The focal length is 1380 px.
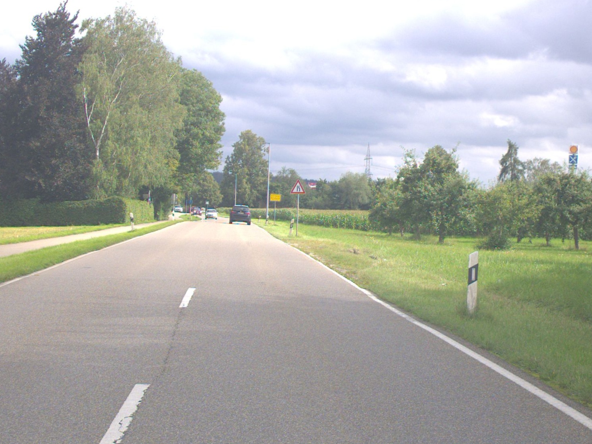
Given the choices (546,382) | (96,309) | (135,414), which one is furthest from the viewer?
(96,309)

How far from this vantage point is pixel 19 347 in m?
14.0

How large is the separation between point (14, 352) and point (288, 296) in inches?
348

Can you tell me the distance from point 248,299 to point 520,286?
7.01 meters

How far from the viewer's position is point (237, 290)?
74.4 ft

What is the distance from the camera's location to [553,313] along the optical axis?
20.8 m

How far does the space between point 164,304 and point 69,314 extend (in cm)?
206

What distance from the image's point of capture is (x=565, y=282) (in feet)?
86.8

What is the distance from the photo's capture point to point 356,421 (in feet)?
31.4

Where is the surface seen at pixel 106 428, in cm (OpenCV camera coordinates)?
(-127, 137, 923)

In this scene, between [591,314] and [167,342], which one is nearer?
[167,342]

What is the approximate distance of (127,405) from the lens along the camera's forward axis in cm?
1030

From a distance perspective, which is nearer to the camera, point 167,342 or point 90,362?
point 90,362

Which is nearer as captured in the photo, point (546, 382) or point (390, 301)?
point (546, 382)

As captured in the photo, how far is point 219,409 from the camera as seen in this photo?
32.9ft

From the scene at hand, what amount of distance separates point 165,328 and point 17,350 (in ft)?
8.85

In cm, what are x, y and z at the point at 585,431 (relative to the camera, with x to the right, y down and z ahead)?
(196, 141, 933)

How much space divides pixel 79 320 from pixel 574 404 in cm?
803

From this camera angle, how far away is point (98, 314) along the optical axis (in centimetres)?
1769

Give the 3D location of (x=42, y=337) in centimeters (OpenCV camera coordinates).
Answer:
(-275, 125, 1498)

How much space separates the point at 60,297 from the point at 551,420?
467 inches

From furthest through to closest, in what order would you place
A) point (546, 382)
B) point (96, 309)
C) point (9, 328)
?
point (96, 309)
point (9, 328)
point (546, 382)

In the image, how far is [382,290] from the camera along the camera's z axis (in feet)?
82.0
